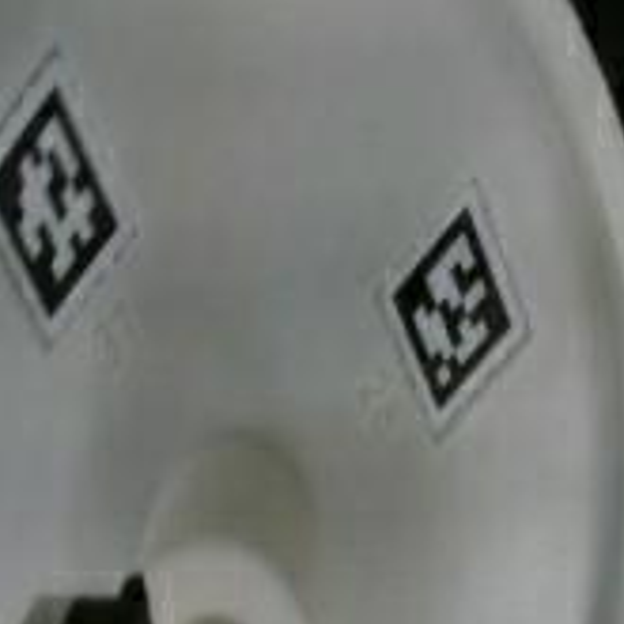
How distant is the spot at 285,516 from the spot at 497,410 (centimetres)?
~5.1 cm

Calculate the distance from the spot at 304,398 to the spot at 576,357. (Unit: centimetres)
~6.3 cm

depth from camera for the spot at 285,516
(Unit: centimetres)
~13.1 cm

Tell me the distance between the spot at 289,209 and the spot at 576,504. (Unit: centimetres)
~8.0 cm

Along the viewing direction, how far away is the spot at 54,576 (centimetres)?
~14.7 cm

